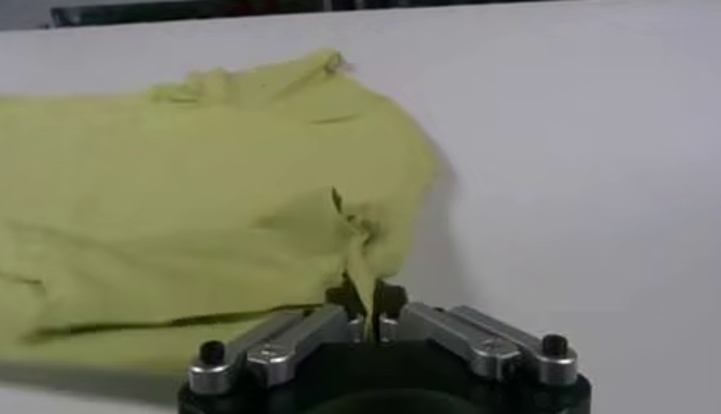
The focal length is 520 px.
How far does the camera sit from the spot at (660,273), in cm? 27.1
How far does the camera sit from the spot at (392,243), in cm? 29.8
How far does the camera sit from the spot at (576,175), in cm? 34.0
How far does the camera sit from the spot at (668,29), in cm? 51.6
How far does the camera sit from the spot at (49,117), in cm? 45.6
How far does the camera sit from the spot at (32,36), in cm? 65.3
